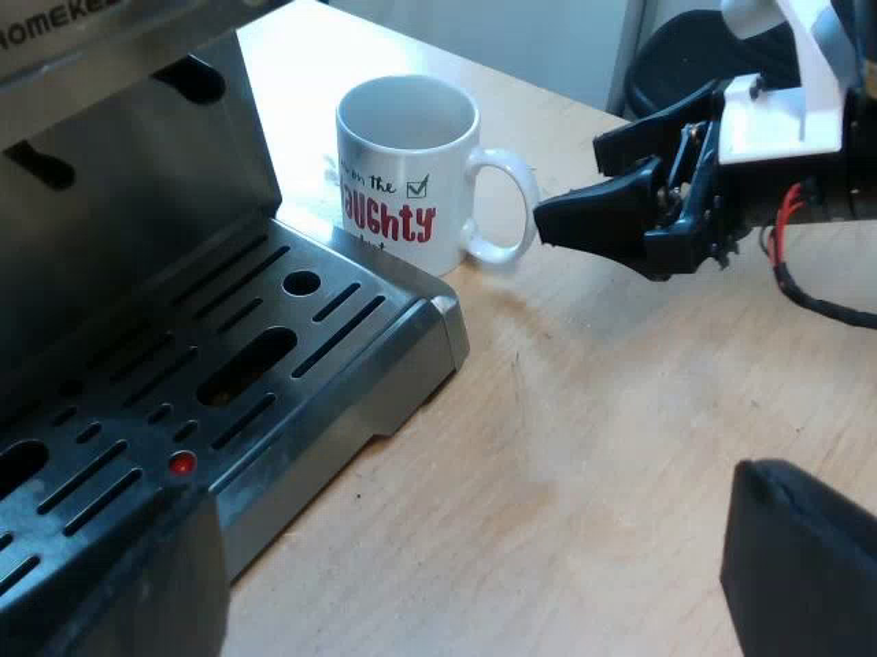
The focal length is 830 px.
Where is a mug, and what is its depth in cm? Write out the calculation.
Location: (407, 171)
Endpoints: (432, 77), (444, 272)
Span in the image = sqrt((444 - 432)^2 + (272 - 77)^2) = 195 px
True span ≈ 11.4 cm
Depth = focal length * true span / span in the image = 830 * 11.4 / 195 = 48.5 cm
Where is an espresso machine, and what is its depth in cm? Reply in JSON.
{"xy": [137, 178], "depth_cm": 37.1}
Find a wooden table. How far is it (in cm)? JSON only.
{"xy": [589, 452], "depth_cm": 42.4}
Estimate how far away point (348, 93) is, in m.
0.47
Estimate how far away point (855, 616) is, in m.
0.09
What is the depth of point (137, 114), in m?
0.35
